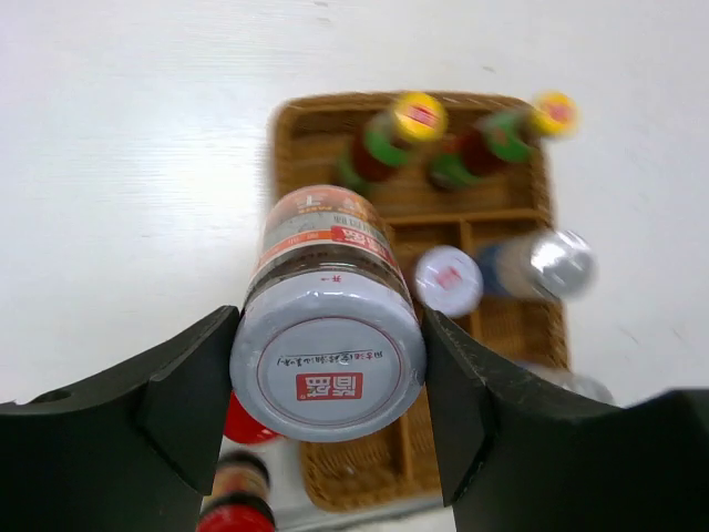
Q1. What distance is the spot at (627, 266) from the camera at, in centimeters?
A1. 56.0cm

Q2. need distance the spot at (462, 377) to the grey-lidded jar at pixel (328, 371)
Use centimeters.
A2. 5.0cm

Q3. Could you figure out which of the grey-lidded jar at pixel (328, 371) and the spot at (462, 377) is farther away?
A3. The grey-lidded jar at pixel (328, 371)

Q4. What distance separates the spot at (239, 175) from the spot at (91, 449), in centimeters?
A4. 42.0cm

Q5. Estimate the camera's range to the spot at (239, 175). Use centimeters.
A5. 45.8cm

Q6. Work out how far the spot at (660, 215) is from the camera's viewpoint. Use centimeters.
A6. 57.6cm

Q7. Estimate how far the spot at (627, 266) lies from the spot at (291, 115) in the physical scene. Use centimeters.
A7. 46.5cm

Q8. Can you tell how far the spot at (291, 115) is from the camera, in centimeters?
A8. 41.2cm

